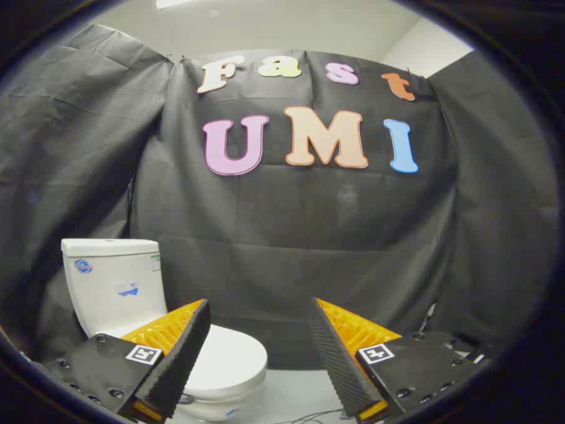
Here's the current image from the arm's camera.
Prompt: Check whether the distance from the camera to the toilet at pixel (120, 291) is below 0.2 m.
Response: No.

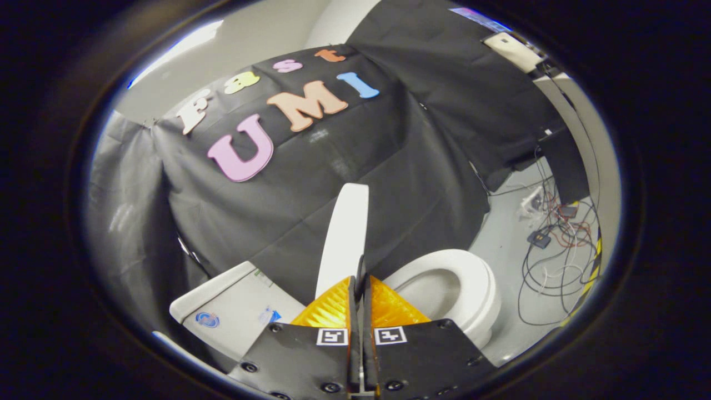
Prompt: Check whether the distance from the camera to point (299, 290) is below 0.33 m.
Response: No.

